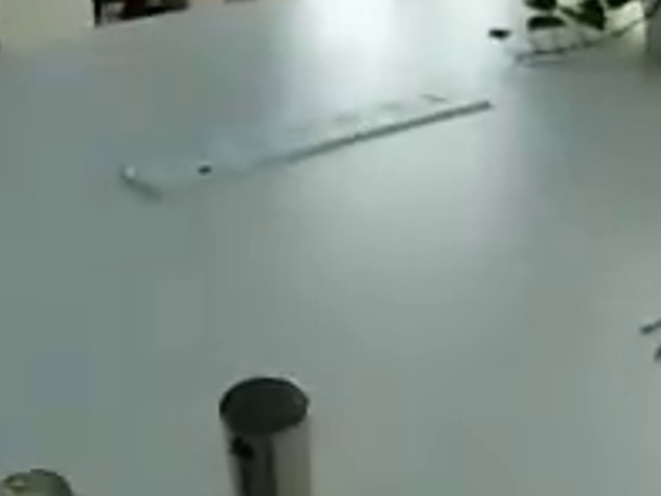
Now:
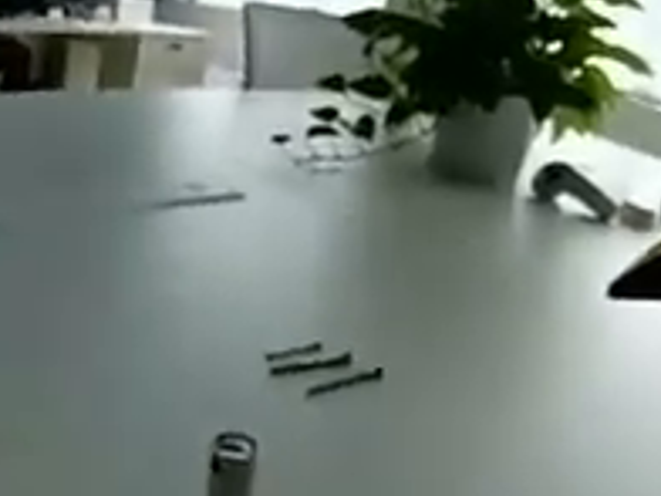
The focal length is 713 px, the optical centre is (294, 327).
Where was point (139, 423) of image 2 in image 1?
[539, 459]
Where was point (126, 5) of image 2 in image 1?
out of view
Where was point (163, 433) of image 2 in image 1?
[573, 471]
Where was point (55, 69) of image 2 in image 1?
out of view
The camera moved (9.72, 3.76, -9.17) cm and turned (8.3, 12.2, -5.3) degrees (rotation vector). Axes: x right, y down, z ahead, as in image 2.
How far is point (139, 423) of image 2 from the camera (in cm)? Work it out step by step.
Match in image 1: (539, 459)
Lens distortion: too large to triangulate
Depth ≈ 31.7 cm
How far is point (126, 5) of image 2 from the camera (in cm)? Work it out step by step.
Match in image 1: out of view, so can't triangulate
Depth ≈ 343.3 cm
